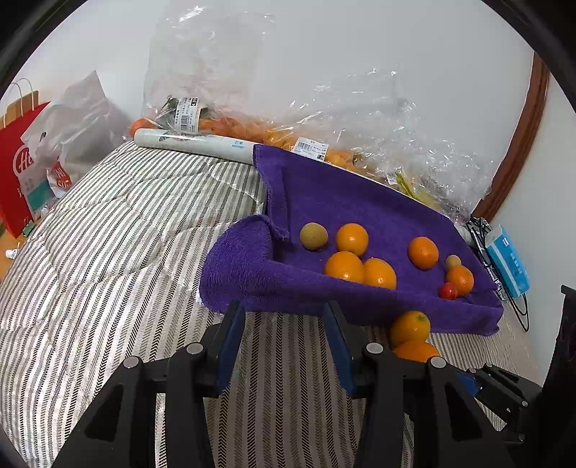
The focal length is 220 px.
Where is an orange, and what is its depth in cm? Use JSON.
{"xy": [342, 265], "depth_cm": 16.1}
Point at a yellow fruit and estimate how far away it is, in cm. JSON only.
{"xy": [378, 273], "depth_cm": 16.6}
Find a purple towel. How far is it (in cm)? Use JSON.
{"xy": [259, 264], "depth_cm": 13.0}
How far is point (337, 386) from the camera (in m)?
0.124
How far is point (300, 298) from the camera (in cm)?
14.3
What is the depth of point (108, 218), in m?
0.163
